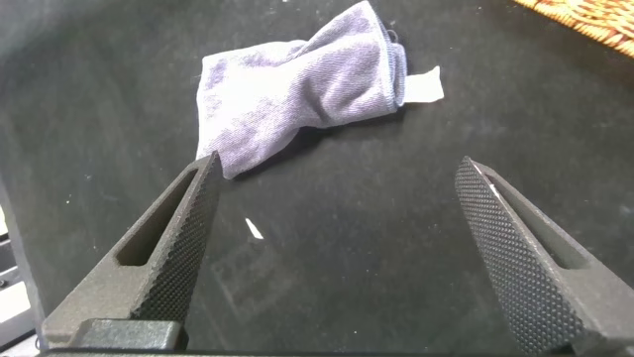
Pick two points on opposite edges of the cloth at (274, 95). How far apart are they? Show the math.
True span ≈ 17.4 cm
Endpoints: (199, 124), (403, 47)
Span in the image = √((403 - 199)² + (124 - 47)²) = 218 px
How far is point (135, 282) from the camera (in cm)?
7.4
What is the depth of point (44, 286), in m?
0.28
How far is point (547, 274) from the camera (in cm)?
7.4
